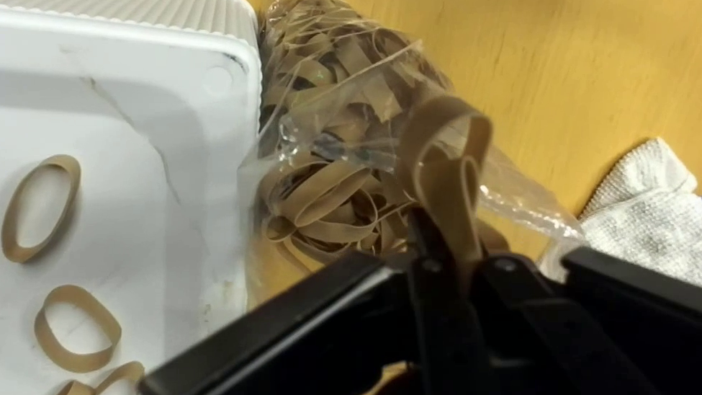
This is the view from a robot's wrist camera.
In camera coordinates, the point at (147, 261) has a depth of 272 millimetres.
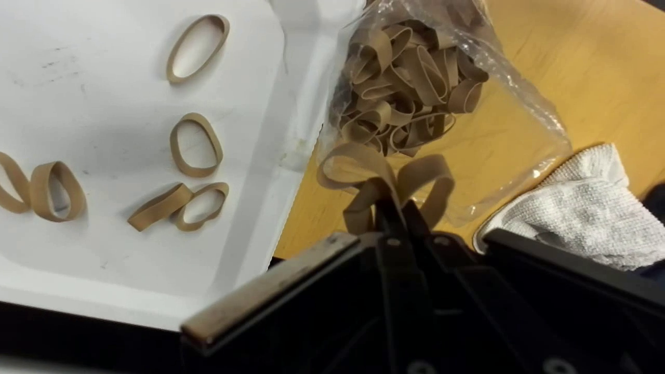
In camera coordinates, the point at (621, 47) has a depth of 445 millimetres.
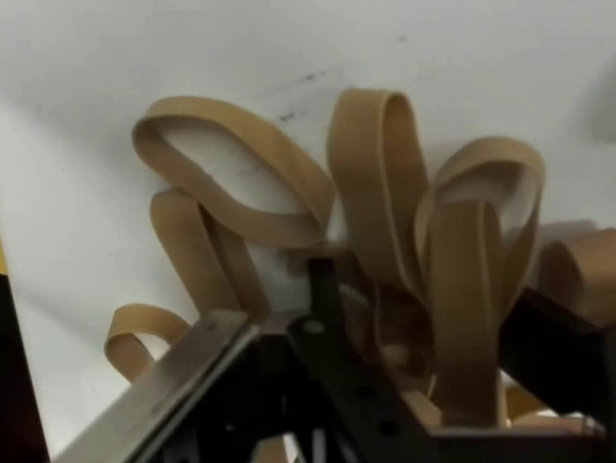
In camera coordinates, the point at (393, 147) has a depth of 137 millimetres.
